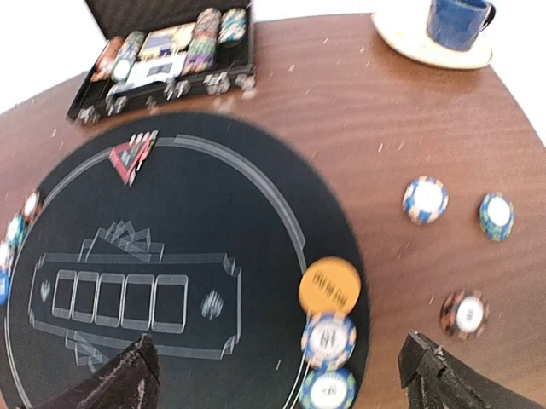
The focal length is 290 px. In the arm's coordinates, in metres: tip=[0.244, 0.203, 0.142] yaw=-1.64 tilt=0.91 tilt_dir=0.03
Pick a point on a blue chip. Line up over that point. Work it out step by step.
Blue chip: at (330, 389)
Going straight down, the gripper lands at: (303, 349)
Error right in the image ≈ 0.019 m
Error up in the image ≈ -0.033 m
Image right, in the arm's axes = (cos(yaw), sin(yaw)) = (cos(-1.64), sin(-1.64)) = (-0.069, -0.998)
Image up, in the arm's axes = (-sin(yaw), cos(yaw)) = (0.998, -0.069)
Move = error right × image right + error up × image up = 0.019 × (-0.069, -0.998) + (-0.033) × (0.998, -0.069) = (-0.034, -0.017) m
Target = tip + move = (0.244, 0.203) + (-0.034, -0.017) = (0.210, 0.186) m
Length of the move = √((-0.034)² + (-0.017)²) = 0.038 m
Lined up already (within 0.02 m)? 0.038 ≥ 0.02, so no
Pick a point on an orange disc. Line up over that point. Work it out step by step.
Orange disc: at (330, 281)
Going straight down, the gripper lands at: (303, 349)
Error right in the image ≈ 0.023 m
Error up in the image ≈ 0.055 m
Image right, in the arm's axes = (cos(yaw), sin(yaw)) = (cos(-1.64), sin(-1.64)) = (-0.069, -0.998)
Image up, in the arm's axes = (-sin(yaw), cos(yaw)) = (0.998, -0.069)
Move = error right × image right + error up × image up = 0.023 × (-0.069, -0.998) + 0.055 × (0.998, -0.069) = (0.053, -0.027) m
Target = tip + move = (0.244, 0.203) + (0.053, -0.027) = (0.297, 0.176) m
Length of the move = √(0.053² + (-0.027)²) = 0.059 m
Lined up already (within 0.02 m)? 0.059 ≥ 0.02, so no
